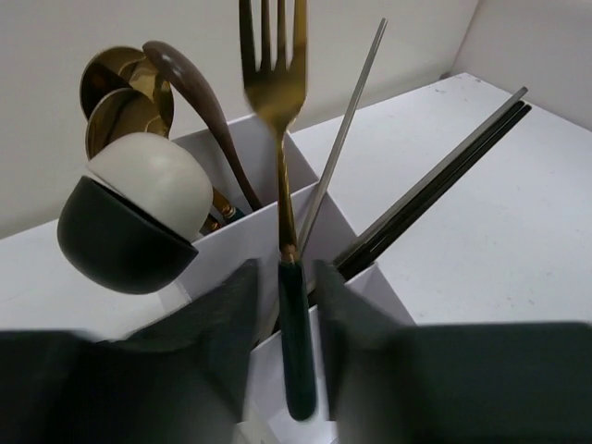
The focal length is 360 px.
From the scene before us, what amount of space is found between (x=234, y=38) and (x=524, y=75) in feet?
1.577

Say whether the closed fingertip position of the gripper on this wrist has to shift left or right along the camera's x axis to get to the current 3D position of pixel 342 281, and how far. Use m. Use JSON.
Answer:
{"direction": "right", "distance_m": 0.020}

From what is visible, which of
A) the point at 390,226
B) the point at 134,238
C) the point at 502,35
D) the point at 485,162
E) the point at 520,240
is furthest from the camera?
the point at 502,35

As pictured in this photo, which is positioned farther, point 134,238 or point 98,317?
point 98,317

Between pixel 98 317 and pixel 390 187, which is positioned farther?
pixel 390 187

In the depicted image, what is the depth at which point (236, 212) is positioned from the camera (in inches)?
8.26

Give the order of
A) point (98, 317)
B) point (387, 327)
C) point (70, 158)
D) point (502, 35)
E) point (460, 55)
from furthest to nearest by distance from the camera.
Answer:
point (460, 55), point (502, 35), point (70, 158), point (98, 317), point (387, 327)

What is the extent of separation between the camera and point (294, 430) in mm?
216

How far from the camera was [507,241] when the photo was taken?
1.138 ft

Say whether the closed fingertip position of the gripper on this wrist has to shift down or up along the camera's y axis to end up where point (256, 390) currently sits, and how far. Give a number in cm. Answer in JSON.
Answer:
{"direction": "down", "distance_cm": 6.4}

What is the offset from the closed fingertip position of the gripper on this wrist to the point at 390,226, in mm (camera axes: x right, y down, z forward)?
(53, -17, 34)

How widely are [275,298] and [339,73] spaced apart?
0.345m

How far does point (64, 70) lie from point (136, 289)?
22.3 cm

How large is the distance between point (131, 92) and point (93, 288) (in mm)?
183

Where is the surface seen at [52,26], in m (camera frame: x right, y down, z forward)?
(-0.164, -0.133, 0.238)

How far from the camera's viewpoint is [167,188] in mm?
126

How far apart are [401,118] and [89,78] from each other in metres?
0.425

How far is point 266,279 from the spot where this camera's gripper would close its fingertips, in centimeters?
6.1

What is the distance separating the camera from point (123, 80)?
14.1 cm

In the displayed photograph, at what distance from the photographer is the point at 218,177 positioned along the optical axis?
20.1 cm

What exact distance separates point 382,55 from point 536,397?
53.5cm

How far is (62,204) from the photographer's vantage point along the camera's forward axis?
320 mm

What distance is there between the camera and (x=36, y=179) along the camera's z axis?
292mm

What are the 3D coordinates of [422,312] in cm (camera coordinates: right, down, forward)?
(9.7, 6.7, 28.3)

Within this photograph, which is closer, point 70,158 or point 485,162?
point 70,158

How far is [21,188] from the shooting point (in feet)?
0.949

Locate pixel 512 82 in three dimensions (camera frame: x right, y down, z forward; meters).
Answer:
(0.347, -0.234, 0.580)
